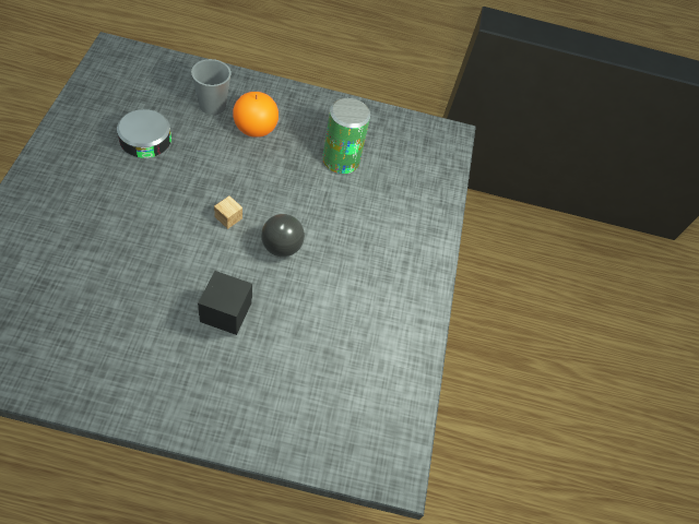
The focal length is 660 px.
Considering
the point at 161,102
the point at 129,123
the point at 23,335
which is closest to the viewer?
the point at 23,335

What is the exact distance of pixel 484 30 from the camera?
176.8 centimetres

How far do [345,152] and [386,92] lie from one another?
1484mm

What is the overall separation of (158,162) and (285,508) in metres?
0.962

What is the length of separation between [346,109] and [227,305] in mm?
375

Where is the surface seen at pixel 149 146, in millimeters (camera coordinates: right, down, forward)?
(-328, -188, 1076)

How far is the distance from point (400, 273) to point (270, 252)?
0.209 metres

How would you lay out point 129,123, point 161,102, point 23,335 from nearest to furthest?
point 23,335
point 129,123
point 161,102

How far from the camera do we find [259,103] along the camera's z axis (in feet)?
3.631

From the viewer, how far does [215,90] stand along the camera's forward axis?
1.114 metres

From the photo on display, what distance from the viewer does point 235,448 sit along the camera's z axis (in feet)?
2.838

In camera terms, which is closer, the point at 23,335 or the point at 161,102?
the point at 23,335

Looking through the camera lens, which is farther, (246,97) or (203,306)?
(246,97)

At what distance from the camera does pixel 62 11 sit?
2482mm

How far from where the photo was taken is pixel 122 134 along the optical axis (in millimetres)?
1076

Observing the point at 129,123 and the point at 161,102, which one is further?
the point at 161,102

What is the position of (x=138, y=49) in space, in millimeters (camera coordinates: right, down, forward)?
(-397, -399, 1235)

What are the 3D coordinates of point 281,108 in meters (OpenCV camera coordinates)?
(-0.125, -0.281, 1.205)

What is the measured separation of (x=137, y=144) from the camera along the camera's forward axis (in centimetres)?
107.1

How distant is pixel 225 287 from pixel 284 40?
1.873 metres

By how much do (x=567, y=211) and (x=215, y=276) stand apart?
1.655m

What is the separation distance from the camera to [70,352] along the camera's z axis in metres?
0.904

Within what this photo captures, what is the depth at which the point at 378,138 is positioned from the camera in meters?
1.200
